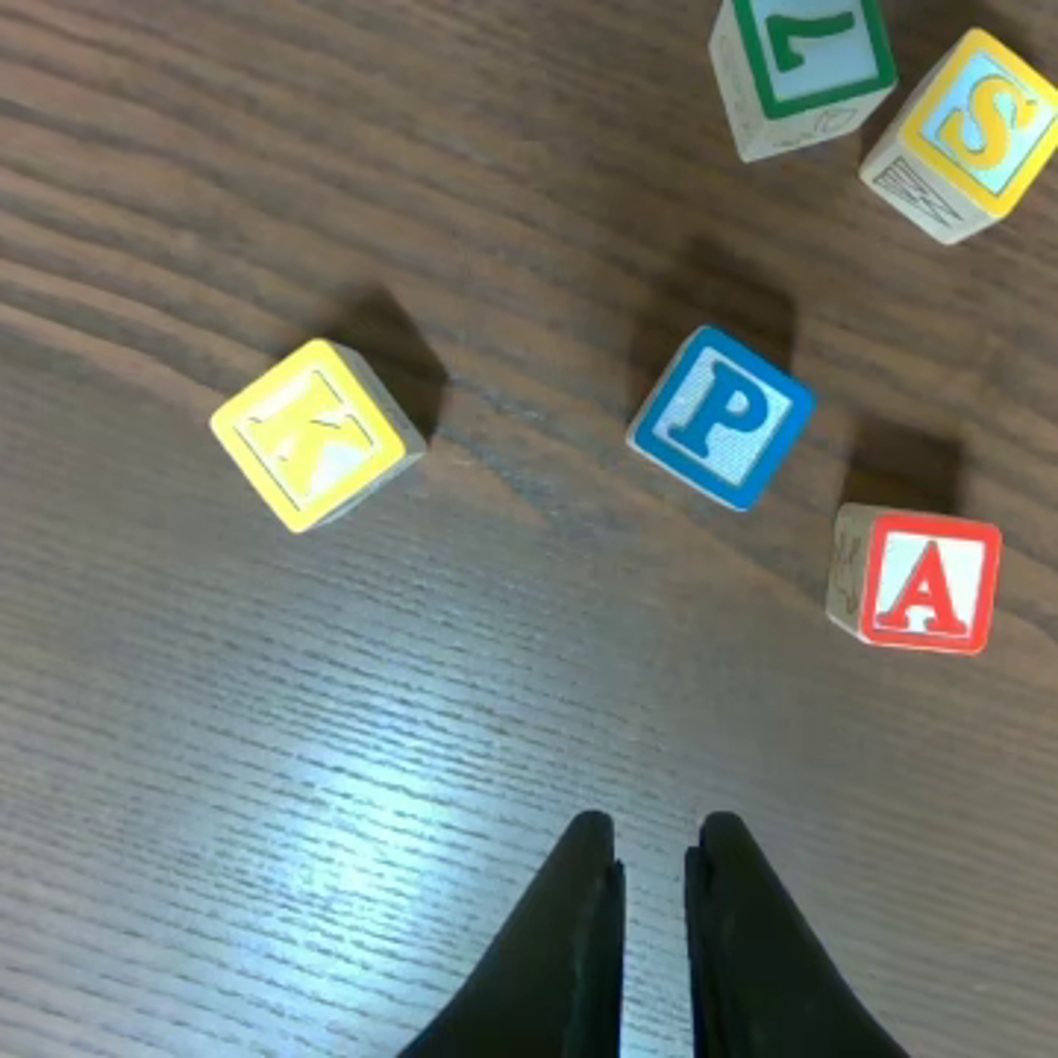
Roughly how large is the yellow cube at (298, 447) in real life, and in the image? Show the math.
True span ≈ 3.3 cm
Endpoints: (251, 483), (380, 386)
Span in pixels = √((380 - 251)² + (483 - 386)²) = 161 px
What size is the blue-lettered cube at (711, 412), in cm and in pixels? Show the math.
True span ≈ 3.1 cm
Endpoints: (663, 381), (784, 458)
Span in pixels = √((784 - 663)² + (458 - 381)²) = 143 px
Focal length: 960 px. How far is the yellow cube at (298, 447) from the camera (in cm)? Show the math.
Depth = focal length · true span / span in pixels = 960 · 3.3 / 161 = 19.7 cm
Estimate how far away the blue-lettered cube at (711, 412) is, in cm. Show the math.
Depth = focal length · true span / span in pixels = 960 · 3.1 / 143 = 20.8 cm
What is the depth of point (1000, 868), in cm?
25.0
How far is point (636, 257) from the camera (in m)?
0.228
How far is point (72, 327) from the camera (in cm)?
22.0
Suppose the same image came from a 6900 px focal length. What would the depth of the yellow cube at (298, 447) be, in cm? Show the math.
Depth = focal length · true span / span in pixels = 6900 · 3.3 / 161 = 141.4 cm
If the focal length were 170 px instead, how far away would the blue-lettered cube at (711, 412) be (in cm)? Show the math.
Depth = focal length · true span / span in pixels = 170 · 3.1 / 143 = 3.7 cm
